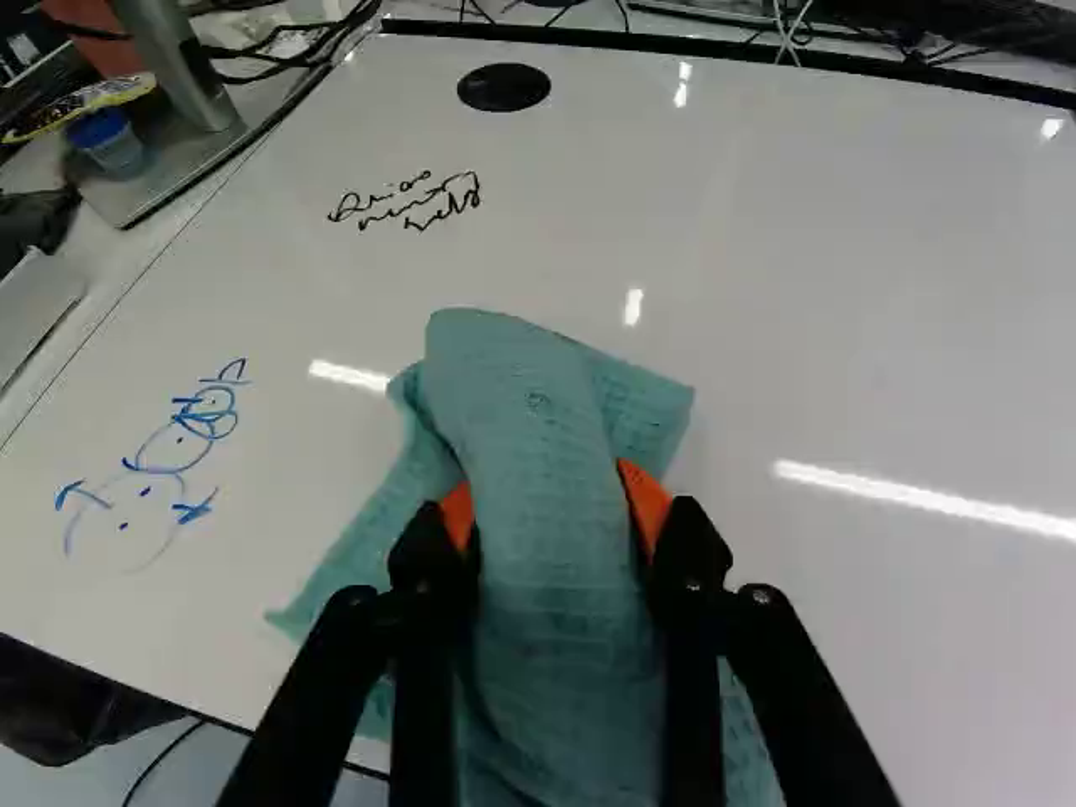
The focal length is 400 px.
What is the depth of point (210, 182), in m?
0.41
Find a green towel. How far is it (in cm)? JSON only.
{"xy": [522, 411], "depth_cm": 14.4}
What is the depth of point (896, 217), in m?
0.29
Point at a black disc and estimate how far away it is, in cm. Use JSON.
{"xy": [495, 88], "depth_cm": 38.0}
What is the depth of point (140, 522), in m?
0.19
